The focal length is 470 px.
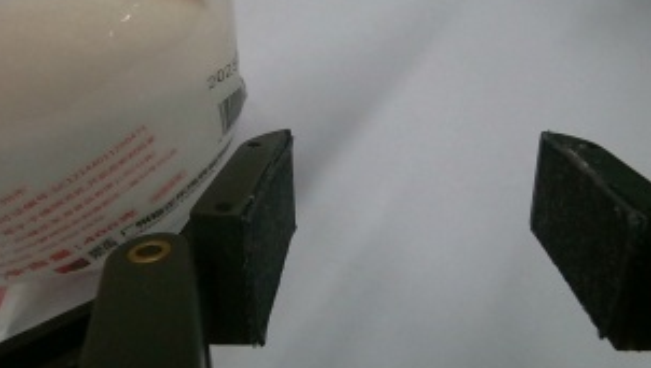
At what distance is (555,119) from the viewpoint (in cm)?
21.3

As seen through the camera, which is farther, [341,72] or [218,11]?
[341,72]

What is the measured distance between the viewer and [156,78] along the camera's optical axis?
0.12 meters

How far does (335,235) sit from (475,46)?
0.406 feet

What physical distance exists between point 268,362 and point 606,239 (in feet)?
0.40

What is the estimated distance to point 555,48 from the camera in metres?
0.23

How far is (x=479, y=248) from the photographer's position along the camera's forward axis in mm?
185

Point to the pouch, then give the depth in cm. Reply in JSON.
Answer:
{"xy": [63, 82], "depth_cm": 10.2}

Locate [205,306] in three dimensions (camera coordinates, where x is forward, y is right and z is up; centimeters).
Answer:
(7.5, -1.8, -1.9)

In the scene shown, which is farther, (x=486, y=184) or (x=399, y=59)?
(x=399, y=59)

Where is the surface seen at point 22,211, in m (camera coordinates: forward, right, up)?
(0.115, -0.070, -0.006)

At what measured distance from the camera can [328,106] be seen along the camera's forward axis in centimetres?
20.7

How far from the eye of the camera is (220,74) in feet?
0.45

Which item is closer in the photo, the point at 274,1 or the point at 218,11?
the point at 218,11

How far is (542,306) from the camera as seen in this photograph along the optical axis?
177 millimetres

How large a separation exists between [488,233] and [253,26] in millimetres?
143

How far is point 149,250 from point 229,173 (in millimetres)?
21

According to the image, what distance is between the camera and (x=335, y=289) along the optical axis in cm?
17.5
